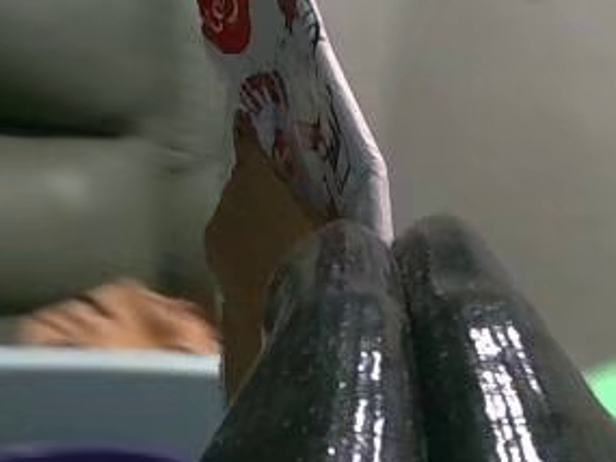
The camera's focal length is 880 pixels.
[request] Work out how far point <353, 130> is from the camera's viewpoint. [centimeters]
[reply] 12.6
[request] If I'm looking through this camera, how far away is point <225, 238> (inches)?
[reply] 6.8
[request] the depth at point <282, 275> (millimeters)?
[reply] 87
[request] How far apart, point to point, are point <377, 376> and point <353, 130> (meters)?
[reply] 0.064
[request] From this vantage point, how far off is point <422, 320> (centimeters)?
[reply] 7.7
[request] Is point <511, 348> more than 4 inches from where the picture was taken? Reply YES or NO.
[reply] NO
